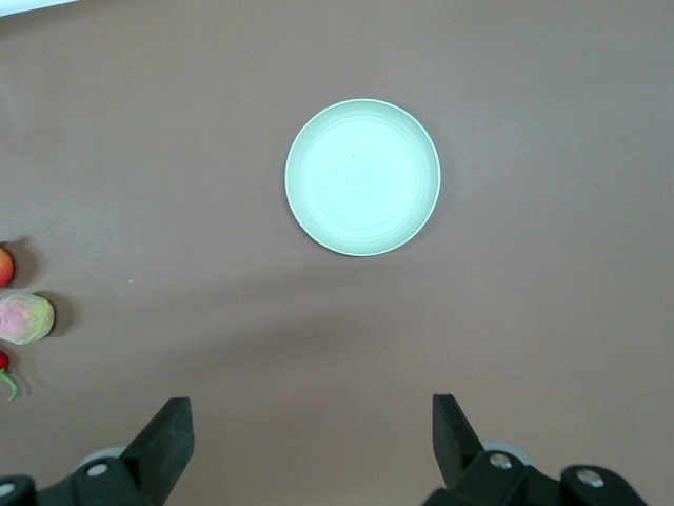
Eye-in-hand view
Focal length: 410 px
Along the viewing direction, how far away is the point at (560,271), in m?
0.612 metres
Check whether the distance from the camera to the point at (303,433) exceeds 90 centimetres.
No
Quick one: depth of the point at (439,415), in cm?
13.8 centimetres
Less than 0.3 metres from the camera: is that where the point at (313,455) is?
No
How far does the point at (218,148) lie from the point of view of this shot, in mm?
615 millimetres
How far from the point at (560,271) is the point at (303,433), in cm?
47.5 centimetres
